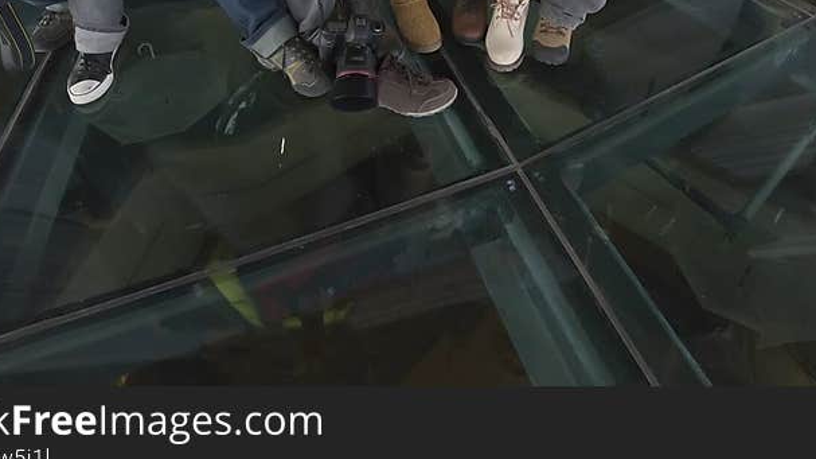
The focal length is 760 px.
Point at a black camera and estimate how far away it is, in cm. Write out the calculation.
Location: (356, 66)
Endpoints: (351, 111), (363, 16)
Size in pixels = √((363 − 351)² + (111 − 16)²) = 96 px
True size ≈ 19.5 cm
Distance = focal length × true size ÷ size in pixels = 760 × 19.5 ÷ 96 = 154.4 cm
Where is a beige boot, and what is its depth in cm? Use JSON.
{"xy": [414, 15], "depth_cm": 175.2}
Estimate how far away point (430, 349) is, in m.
1.21
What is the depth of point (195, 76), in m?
1.68
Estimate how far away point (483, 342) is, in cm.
121.7
